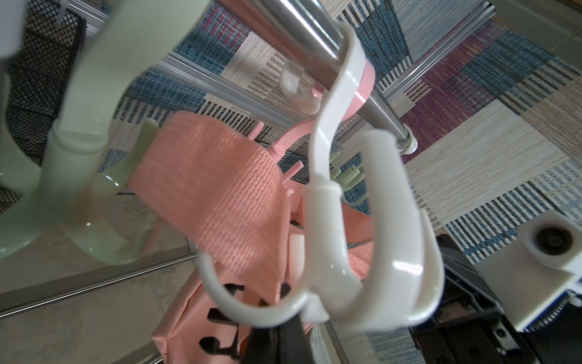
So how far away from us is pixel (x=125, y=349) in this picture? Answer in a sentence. Pixel (x=125, y=349) is at a depth of 420mm.
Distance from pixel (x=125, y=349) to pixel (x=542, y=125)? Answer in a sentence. The straight-line distance between pixel (x=542, y=125) and pixel (x=125, y=349) is 1042mm.
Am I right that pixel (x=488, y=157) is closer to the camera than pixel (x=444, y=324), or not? No.
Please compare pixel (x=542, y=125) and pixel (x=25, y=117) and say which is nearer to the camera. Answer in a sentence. Of pixel (x=25, y=117) and pixel (x=542, y=125), the one nearer the lens is pixel (x=25, y=117).
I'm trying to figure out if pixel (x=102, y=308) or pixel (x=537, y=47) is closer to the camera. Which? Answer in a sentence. Of pixel (x=102, y=308) and pixel (x=537, y=47), the one in front from the camera's view is pixel (x=102, y=308).
